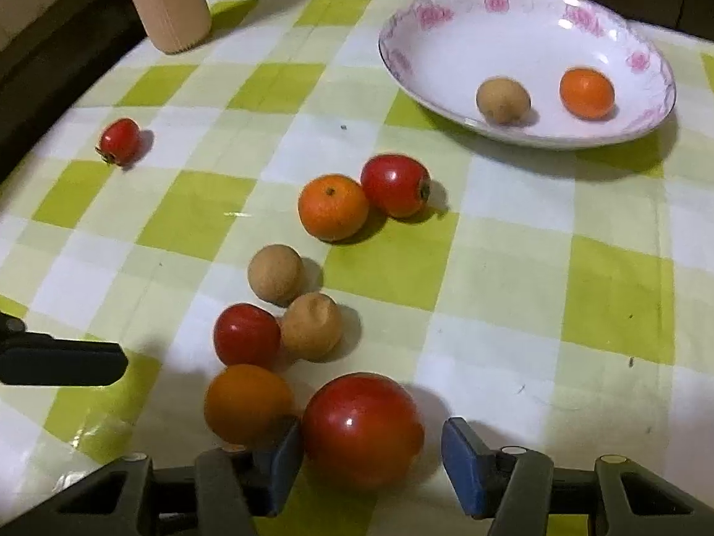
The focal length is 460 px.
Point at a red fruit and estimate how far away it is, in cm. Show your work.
Pixel: (245, 333)
Endpoints: (212, 333), (280, 336)
Size in pixels = √((280 - 212)² + (336 - 333)²) = 68 px
Physical size ≈ 2.8 cm
Distance from the camera = focal length · physical size / size in pixels = 460 · 2.8 / 68 = 18.9 cm
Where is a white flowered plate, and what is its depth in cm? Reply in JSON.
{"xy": [458, 36], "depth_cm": 27.0}
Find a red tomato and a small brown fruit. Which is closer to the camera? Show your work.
Red tomato: pixel (361, 427), depth ≈ 12.4 cm
Small brown fruit: pixel (313, 322), depth ≈ 17.9 cm
Compare the depths: 12.4 < 17.9
Closer to the camera: red tomato
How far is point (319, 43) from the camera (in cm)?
30.0
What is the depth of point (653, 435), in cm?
15.9
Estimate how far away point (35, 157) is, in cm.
28.4
